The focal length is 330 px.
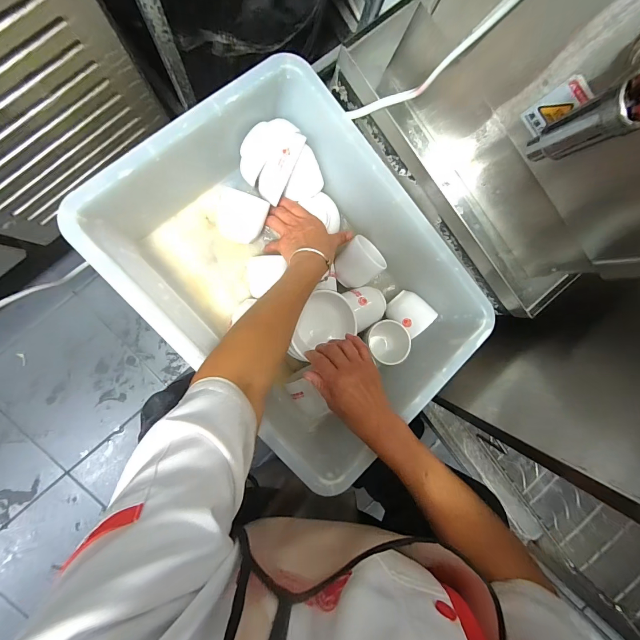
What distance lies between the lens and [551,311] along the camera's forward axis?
0.67 meters

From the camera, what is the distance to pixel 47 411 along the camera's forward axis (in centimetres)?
74.2

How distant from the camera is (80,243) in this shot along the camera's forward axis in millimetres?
362

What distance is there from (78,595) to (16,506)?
87.8 cm

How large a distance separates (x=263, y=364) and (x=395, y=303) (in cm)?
29.5

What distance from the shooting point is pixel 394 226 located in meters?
0.51

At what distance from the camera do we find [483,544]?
337 millimetres

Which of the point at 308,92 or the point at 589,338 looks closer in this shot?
the point at 308,92

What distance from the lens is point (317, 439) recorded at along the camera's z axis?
20.51 inches

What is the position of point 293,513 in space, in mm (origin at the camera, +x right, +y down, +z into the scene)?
(-38, 278, 471)

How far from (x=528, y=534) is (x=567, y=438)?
24.4 cm

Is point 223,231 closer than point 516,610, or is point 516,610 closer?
point 516,610

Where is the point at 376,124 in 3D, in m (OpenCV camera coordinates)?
(0.073, -0.255, 0.426)

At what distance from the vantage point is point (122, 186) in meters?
0.39

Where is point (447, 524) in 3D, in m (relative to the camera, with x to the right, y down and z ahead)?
(0.135, 0.218, 0.348)

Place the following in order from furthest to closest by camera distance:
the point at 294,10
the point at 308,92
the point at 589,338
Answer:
1. the point at 589,338
2. the point at 294,10
3. the point at 308,92

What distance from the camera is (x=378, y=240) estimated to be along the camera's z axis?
552mm

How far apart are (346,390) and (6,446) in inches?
32.70

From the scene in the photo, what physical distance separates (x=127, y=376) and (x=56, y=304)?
0.22 meters

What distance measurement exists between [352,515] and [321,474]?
115mm

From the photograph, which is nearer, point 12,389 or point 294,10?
point 294,10

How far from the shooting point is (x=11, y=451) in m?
0.74

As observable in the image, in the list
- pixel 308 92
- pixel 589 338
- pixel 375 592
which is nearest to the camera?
pixel 375 592
